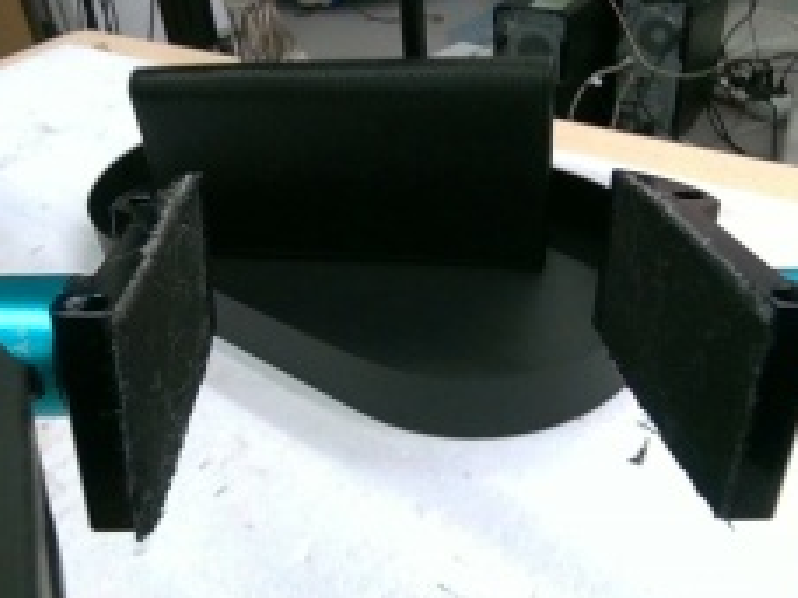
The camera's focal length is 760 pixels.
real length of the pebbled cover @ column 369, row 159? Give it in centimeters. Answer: 18.3 centimeters
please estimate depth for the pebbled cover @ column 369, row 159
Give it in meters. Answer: 0.336 meters
